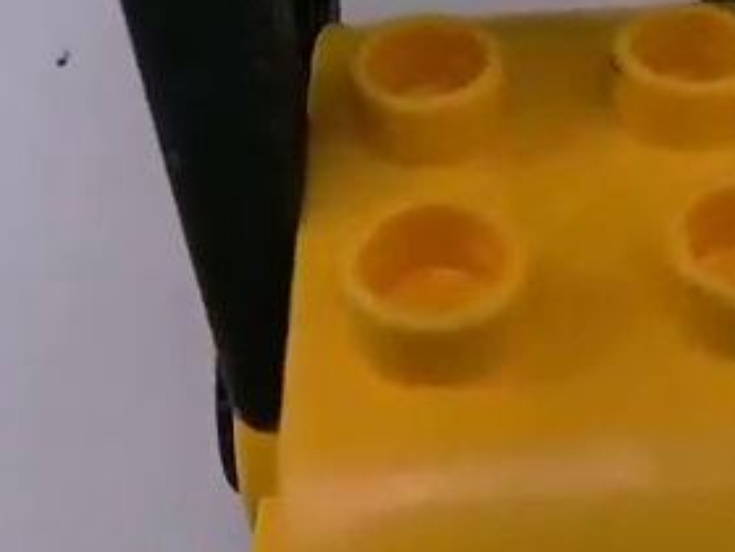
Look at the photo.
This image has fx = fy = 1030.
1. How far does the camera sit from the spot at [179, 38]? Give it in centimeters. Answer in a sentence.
In camera coordinates, the spot at [179, 38] has a depth of 6.0 cm.
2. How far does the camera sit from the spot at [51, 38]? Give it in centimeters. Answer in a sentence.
In camera coordinates, the spot at [51, 38] has a depth of 17.3 cm.
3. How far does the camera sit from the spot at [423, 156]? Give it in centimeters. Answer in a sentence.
In camera coordinates, the spot at [423, 156] has a depth of 6.5 cm.
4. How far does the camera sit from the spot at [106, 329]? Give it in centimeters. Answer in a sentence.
In camera coordinates, the spot at [106, 329] has a depth of 13.5 cm.
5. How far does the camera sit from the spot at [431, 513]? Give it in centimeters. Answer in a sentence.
In camera coordinates, the spot at [431, 513] has a depth of 5.2 cm.
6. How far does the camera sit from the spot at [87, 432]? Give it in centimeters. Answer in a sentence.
In camera coordinates, the spot at [87, 432] has a depth of 12.6 cm.
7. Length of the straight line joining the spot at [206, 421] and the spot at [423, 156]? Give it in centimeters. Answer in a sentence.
The Euclidean distance from the spot at [206, 421] to the spot at [423, 156] measures 6.9 cm.
